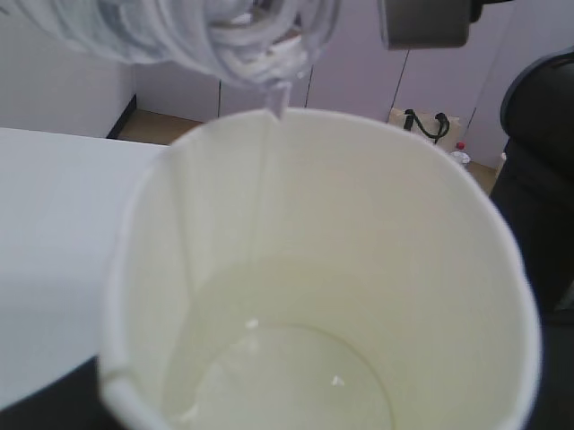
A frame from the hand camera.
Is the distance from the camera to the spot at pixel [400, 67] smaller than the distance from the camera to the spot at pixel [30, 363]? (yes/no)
no

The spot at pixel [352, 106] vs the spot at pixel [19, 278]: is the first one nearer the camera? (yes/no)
no

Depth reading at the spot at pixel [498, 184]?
~31.4 cm

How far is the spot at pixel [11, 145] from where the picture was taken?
~44.0 cm

